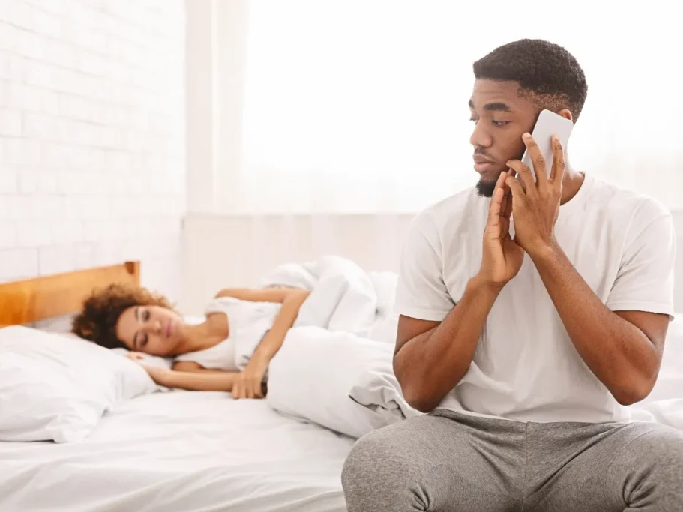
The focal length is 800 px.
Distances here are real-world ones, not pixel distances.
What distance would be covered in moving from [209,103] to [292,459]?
2302mm

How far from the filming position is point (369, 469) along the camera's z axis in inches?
49.2

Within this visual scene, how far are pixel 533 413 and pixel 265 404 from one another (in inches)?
36.7

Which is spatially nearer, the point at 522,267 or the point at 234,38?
the point at 522,267

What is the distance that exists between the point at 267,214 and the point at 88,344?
1401 mm

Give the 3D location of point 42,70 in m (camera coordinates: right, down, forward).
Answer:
(-0.95, -0.59, 2.56)

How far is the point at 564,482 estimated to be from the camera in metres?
1.34

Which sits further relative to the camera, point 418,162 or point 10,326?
point 418,162

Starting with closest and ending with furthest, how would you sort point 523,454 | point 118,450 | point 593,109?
point 523,454 < point 118,450 < point 593,109

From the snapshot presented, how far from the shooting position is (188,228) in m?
3.68

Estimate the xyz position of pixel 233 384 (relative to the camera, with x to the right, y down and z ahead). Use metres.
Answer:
(-0.31, 0.37, 2.33)

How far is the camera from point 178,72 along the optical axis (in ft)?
11.8

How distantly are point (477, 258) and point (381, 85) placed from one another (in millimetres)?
1973

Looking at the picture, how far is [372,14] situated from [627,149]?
1175 millimetres

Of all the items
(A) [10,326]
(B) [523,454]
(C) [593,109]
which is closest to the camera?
(B) [523,454]

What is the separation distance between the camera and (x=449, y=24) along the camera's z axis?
10.7 ft

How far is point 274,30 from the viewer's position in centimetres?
351

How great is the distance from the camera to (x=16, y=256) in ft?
8.01

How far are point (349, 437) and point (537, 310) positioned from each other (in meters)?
0.63

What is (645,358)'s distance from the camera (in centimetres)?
138

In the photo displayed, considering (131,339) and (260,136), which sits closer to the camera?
(131,339)

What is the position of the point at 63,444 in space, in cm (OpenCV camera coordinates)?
(-62, 42, 180)

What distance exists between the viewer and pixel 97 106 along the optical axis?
114 inches
